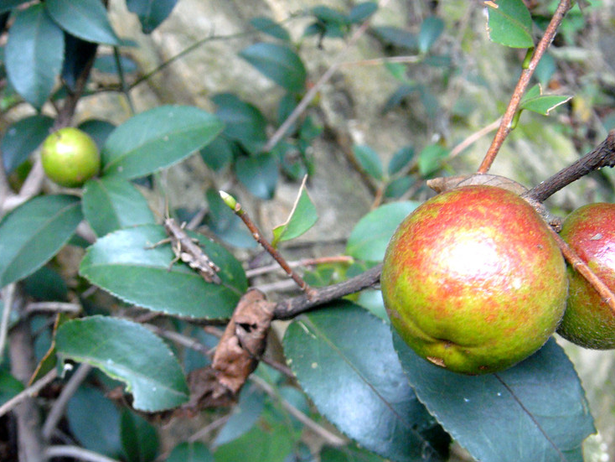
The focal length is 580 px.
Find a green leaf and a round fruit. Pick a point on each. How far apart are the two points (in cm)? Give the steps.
Green leaf: at (159, 277), depth ≈ 18.4 cm
Round fruit: at (473, 280), depth ≈ 11.2 cm
Gap across the image ≈ 8.0 cm
Depth gap = 18.4 − 11.2 = 7.2 cm
Total distance = √(gap across the image² + depth gap²) = √(8.0² + 7.2²) = 10.8 cm
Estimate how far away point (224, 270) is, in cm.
19.2
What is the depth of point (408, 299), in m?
0.117
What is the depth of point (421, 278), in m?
0.115
